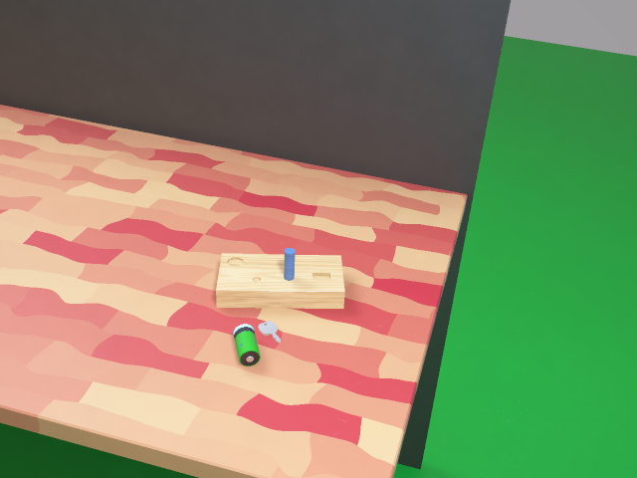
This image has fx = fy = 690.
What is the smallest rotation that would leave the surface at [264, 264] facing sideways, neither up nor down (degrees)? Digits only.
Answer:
90
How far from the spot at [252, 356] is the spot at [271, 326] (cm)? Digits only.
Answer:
7.6
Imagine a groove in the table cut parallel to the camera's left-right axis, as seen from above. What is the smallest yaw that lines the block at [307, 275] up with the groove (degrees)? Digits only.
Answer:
2
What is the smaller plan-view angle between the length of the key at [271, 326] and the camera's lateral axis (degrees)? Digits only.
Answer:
59
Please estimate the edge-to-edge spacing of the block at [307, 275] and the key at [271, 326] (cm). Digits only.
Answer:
3.1
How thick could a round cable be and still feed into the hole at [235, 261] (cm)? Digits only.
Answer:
2.3
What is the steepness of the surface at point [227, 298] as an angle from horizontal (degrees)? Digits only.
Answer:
90
